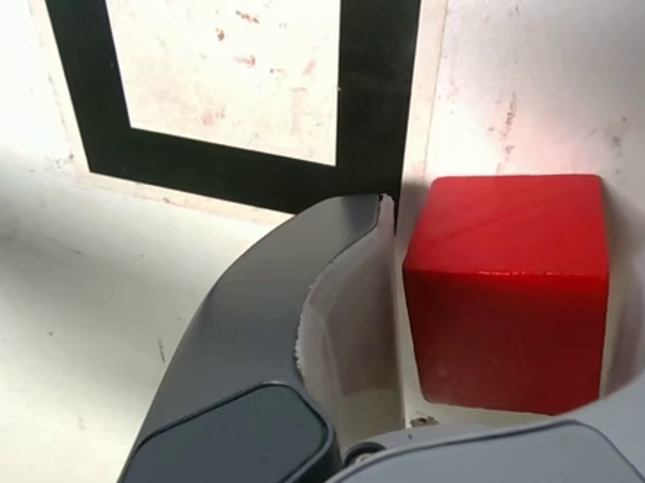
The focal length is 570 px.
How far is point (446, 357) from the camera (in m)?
0.125
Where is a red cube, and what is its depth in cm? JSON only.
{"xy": [511, 287], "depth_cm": 11.0}
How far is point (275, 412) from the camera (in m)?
0.071
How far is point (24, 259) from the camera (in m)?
0.207
